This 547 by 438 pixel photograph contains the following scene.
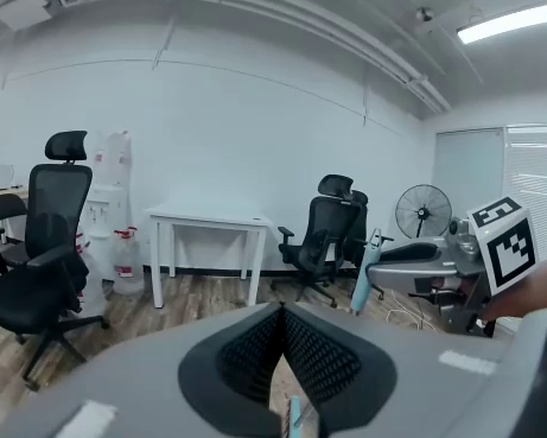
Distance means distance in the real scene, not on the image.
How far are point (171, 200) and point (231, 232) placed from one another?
2.095 feet

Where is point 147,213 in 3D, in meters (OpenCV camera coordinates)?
(-0.806, -0.038, 1.024)

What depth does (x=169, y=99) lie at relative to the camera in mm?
1309

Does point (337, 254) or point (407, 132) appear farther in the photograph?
point (407, 132)

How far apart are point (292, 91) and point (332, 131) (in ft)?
1.972

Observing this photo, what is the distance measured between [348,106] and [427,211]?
167.6cm

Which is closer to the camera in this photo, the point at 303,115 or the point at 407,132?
the point at 303,115

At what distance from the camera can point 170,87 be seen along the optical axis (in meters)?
1.285

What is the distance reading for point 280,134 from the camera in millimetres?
1665

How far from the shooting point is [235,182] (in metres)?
1.639

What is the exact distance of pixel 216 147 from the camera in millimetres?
1527

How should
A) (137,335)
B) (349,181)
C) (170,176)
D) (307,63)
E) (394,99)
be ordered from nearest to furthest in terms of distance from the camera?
(137,335) → (349,181) → (170,176) → (307,63) → (394,99)

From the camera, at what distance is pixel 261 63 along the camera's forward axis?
1462 millimetres

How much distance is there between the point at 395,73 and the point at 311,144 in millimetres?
1371

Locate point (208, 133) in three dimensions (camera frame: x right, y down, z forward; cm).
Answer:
(-58.6, -76.6, 147.9)

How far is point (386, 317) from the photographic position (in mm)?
1380

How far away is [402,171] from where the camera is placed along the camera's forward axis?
2.227 meters
